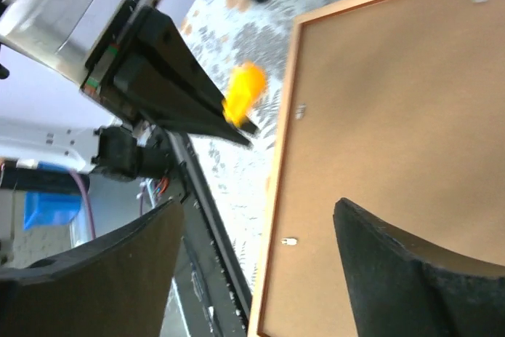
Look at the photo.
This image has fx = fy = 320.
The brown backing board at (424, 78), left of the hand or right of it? right
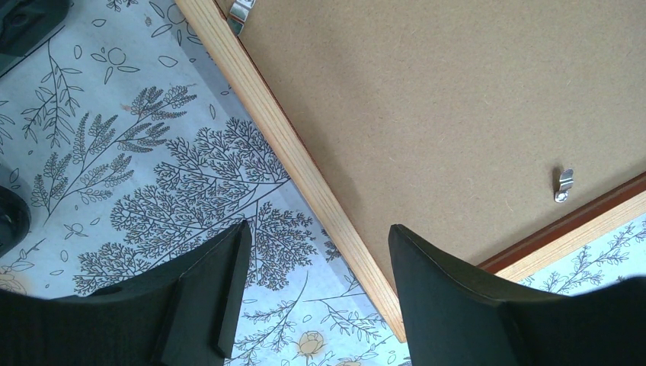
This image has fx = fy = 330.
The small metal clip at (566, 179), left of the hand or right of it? right
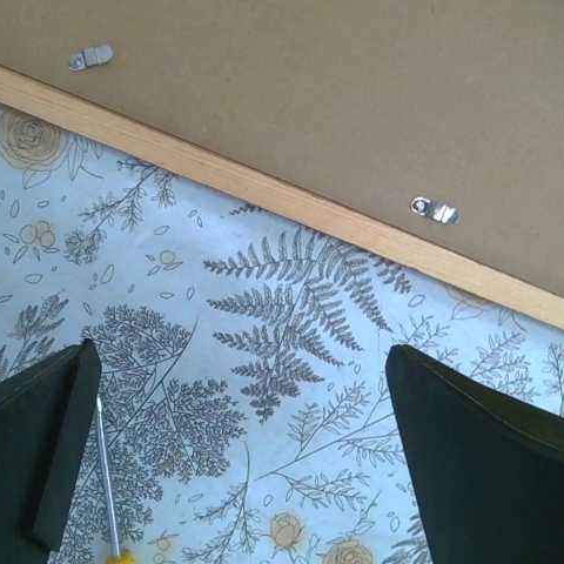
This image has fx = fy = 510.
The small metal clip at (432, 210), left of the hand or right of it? right
